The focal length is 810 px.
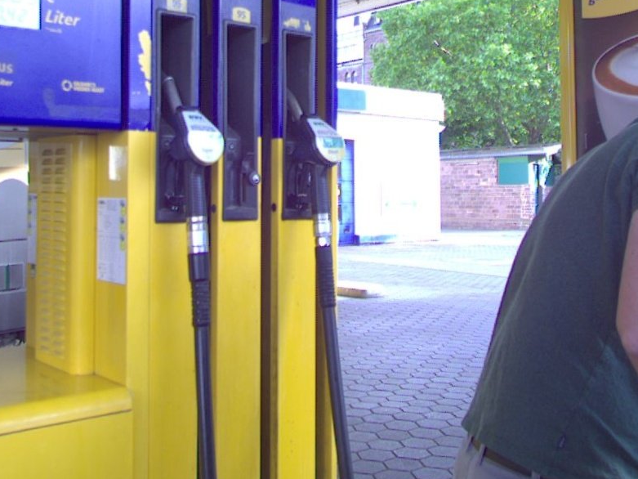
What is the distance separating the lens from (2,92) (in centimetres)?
118

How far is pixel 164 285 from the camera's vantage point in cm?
1253

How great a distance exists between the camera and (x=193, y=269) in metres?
15.7

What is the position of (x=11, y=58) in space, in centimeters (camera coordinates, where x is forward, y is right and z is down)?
(125, -49, -28)

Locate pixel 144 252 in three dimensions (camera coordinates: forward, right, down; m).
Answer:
(19.94, -4.30, 0.31)

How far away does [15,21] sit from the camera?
1.25 meters

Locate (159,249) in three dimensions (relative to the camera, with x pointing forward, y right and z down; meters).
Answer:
(19.80, -3.88, 0.24)

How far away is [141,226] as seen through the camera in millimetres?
21827

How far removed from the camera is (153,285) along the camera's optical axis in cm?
1250

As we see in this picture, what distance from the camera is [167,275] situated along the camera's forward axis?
14.4 m

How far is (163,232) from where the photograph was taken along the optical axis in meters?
20.6

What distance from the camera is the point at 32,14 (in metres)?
1.27
